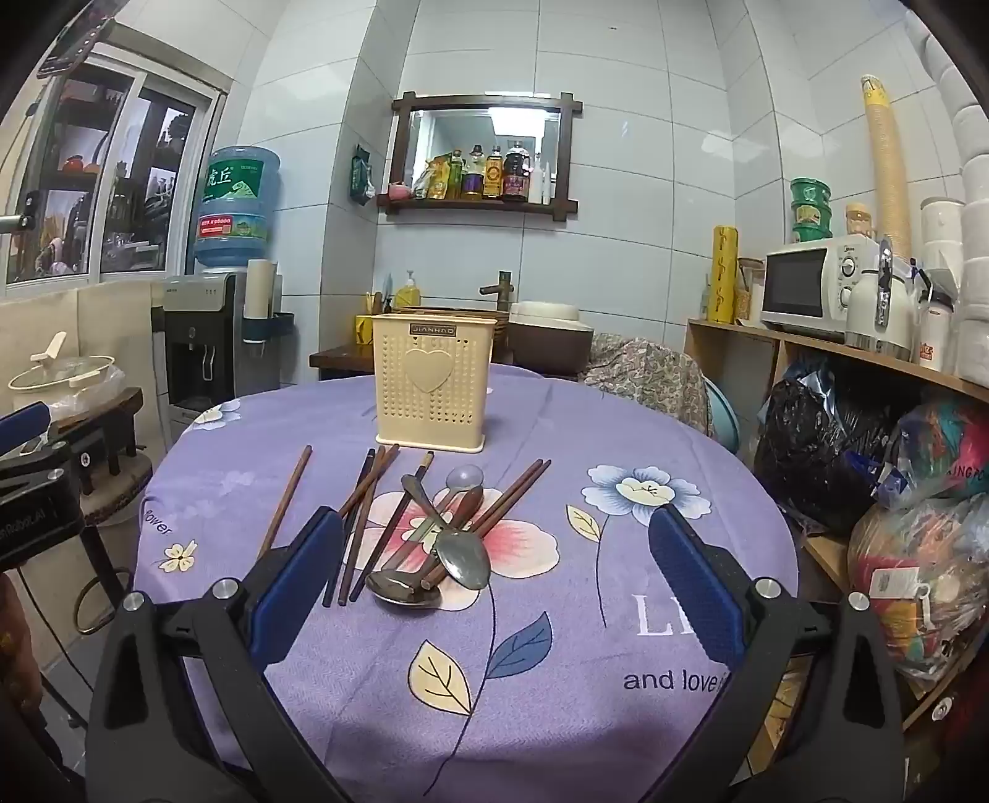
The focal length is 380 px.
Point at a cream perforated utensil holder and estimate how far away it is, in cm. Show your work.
Pixel: (431, 361)
Opposite edges: (375, 375), (486, 386)
Size in the image = sqrt((486 - 375)**2 + (386 - 375)**2) = 112 px
Physical size ~ 13.1 cm
Distance from the camera = focal length * physical size / size in the image = 380 * 13.1 / 112 = 44.4 cm
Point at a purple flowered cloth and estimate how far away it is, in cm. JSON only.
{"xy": [564, 681], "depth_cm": 15.6}
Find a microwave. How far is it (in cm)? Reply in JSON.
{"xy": [811, 277], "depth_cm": 70.0}
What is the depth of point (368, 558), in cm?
24.6
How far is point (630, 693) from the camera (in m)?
0.145
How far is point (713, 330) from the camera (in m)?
1.336
